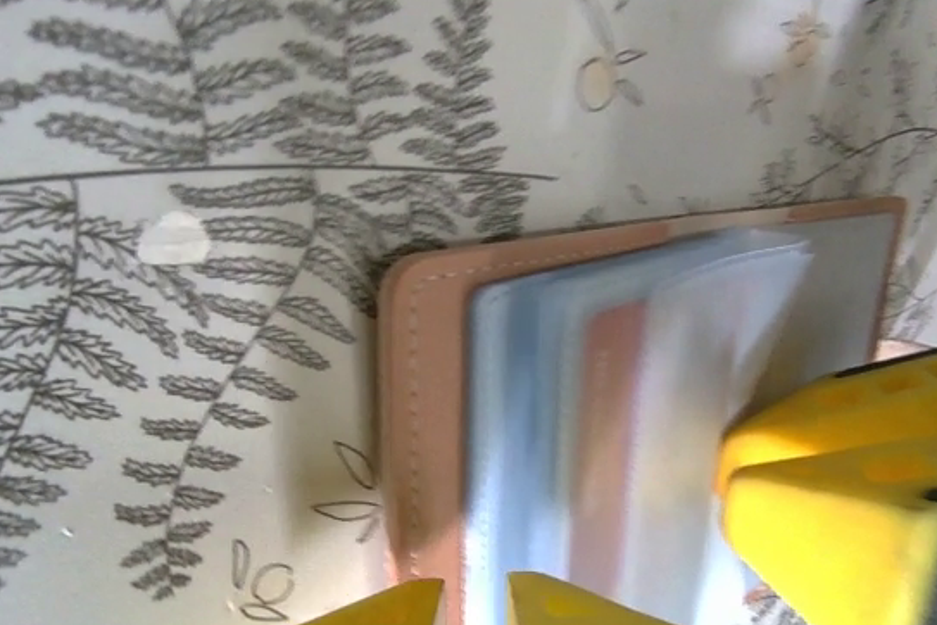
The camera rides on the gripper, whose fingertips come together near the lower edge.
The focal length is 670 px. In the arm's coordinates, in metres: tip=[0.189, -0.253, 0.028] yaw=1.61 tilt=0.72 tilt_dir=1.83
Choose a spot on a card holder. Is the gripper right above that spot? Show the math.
Card holder: at (418, 396)
Going straight down, the gripper lands at: (432, 574)
Error right in the picture ~ -0.001 m
Error up in the picture ~ 0.029 m
Picture right, in the arm's axes = (cos(yaw), sin(yaw)) = (cos(1.61), sin(1.61)) = (-0.039, 0.999)
Picture up, in the arm's axes = (-sin(yaw), cos(yaw)) = (-0.999, -0.039)
Move = error right * picture right + error up * picture up = -0.001 * (-0.039, 0.999) + 0.029 * (-0.999, -0.039) = (-0.029, -0.002) m
Target = tip + move = (0.189, -0.253) + (-0.029, -0.002) = (0.160, -0.255) m
Distance to move = sqrt((-0.029)**2 + (-0.002)**2) = 0.029 m
Lined up (within 0.02 m)? 0.029 >= 0.02, so no
